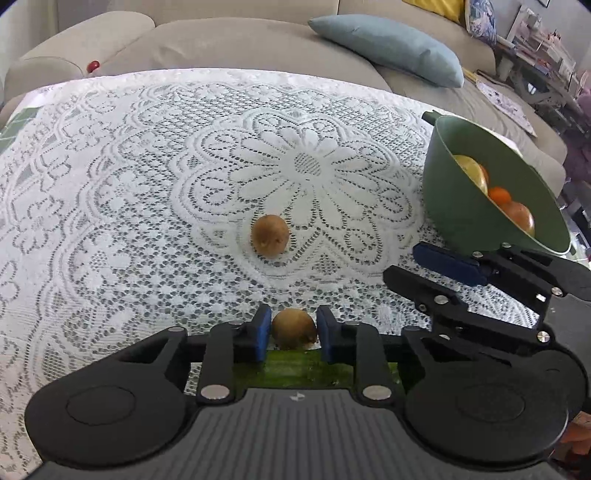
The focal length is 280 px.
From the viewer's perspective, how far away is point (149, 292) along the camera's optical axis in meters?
0.17

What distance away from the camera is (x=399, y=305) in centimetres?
19.6

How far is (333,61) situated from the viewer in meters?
0.52

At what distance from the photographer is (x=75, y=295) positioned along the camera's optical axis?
147mm

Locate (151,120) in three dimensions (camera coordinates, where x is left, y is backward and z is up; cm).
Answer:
(17.5, -27.5, 15.2)

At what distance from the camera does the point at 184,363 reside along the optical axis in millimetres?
85

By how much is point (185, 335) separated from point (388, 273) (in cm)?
12.4

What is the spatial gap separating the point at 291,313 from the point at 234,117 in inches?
10.27

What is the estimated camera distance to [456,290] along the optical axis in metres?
0.22

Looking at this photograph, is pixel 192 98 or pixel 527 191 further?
pixel 192 98

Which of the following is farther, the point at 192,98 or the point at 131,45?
the point at 131,45

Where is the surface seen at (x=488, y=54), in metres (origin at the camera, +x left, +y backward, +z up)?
(-1.063, -0.958, 1.064)

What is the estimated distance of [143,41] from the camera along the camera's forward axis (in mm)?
475

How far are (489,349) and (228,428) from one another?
0.12 m

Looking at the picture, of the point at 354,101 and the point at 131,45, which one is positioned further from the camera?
the point at 131,45

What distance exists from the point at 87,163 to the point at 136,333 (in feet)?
0.65

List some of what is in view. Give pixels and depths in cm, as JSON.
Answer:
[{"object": "green cucumber", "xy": [306, 373], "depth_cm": 11.2}, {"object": "brown kiwi", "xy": [294, 328], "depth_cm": 13.0}, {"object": "green bowl", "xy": [454, 206], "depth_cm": 20.0}]

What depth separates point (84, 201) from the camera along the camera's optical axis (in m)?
0.19
